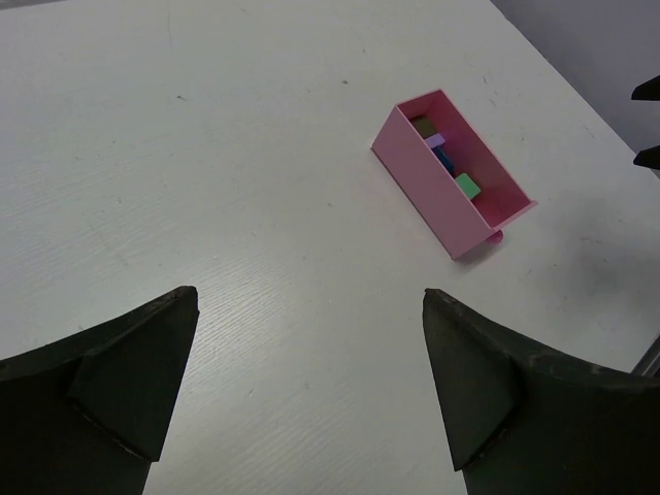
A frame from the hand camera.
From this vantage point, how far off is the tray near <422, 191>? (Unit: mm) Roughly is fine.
445mm.
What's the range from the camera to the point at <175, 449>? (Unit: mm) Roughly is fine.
307mm.
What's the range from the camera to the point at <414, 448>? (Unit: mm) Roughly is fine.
357mm.
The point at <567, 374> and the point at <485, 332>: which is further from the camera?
The point at <485, 332>.
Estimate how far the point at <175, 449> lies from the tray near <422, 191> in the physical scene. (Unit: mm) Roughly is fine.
340mm.
